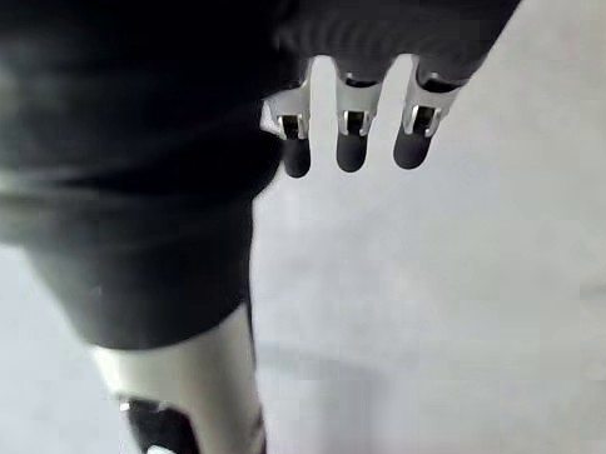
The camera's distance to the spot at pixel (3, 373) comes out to 48.3 centimeters.
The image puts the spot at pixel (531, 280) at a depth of 41.3 centimeters.
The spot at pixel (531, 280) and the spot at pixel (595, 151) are 17.6 centimeters apart.
